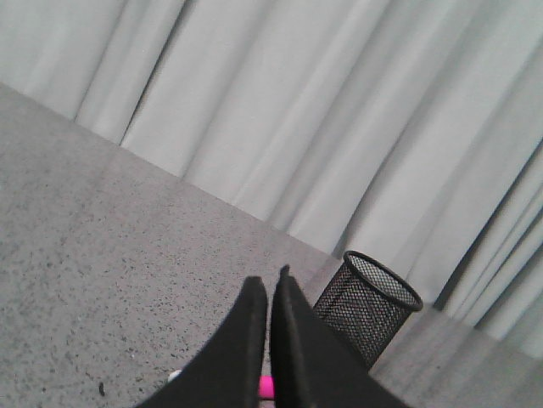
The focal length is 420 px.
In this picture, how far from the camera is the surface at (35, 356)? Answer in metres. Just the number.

0.246

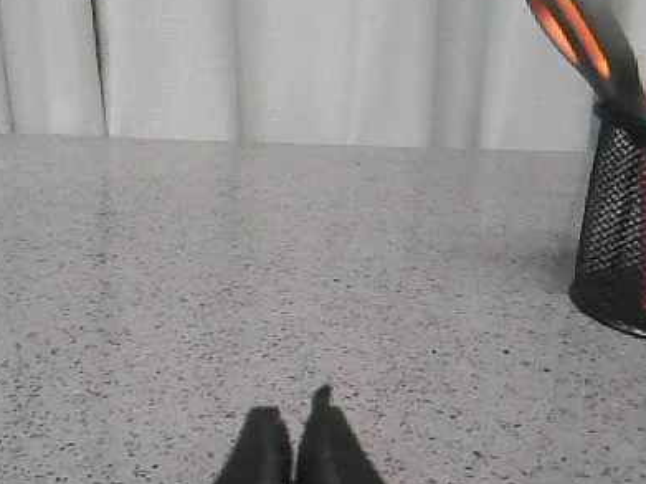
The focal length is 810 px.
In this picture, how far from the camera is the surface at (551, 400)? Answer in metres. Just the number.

0.318

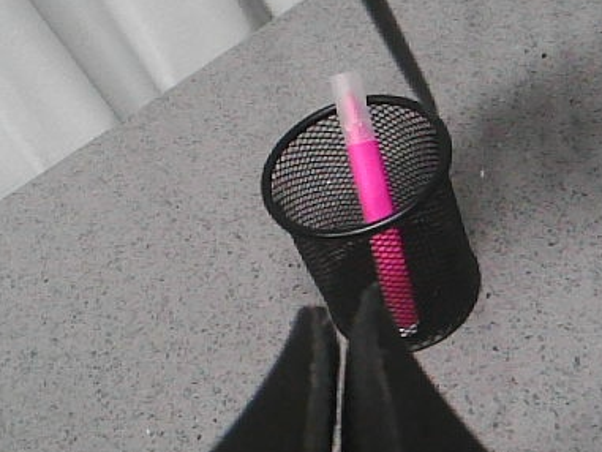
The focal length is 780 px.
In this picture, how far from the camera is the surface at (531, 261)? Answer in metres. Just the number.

0.397

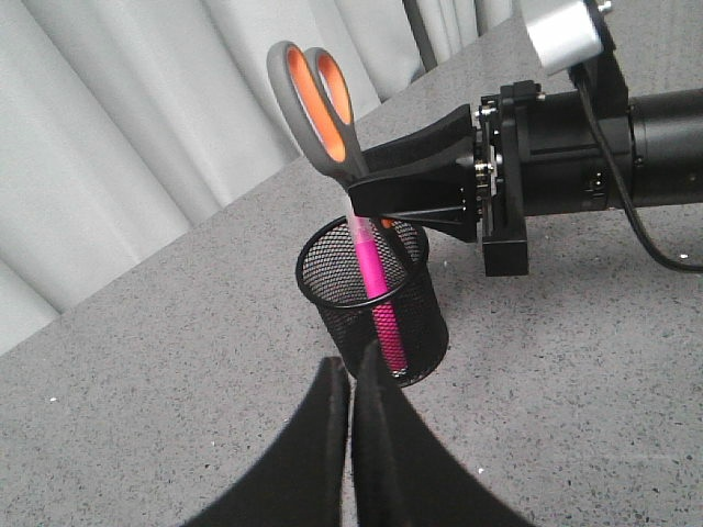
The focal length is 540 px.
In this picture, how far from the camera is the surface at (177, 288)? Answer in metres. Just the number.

0.529

